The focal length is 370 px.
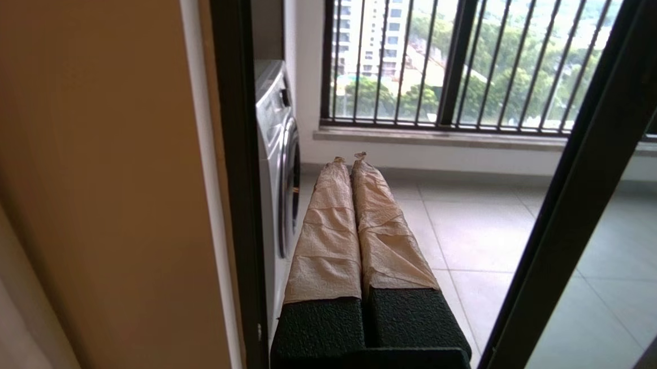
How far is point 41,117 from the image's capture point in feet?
1.43

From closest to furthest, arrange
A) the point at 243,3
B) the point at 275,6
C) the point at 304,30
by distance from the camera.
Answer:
the point at 243,3, the point at 275,6, the point at 304,30

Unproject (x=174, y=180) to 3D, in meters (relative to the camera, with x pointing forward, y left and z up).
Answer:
(0.477, 0.203, 0.005)

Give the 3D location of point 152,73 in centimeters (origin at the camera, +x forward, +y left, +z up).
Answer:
(40.3, 19.6, 12.4)

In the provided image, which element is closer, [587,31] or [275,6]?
[275,6]

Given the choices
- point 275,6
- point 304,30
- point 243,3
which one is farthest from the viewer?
point 304,30

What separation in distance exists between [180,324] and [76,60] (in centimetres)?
44.8

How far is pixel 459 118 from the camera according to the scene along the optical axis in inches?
91.26

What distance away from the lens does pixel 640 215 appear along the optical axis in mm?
2082

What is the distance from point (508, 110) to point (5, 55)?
2.44 m

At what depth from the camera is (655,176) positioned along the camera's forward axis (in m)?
2.37

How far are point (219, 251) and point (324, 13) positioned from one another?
177.1 centimetres

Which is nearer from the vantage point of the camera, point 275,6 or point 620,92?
point 620,92

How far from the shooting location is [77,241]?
0.54 meters

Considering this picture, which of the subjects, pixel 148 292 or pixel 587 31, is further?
pixel 587 31

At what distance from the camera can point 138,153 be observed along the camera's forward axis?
458 millimetres

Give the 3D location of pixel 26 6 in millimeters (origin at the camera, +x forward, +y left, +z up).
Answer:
(371, 313, 186)

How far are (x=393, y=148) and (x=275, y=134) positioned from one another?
1.39m

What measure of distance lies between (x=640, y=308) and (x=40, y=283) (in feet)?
6.69

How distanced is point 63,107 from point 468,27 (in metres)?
2.12

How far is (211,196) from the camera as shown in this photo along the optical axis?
0.51m

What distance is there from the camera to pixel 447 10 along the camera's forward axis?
2.02 meters

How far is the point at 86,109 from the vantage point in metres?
0.43
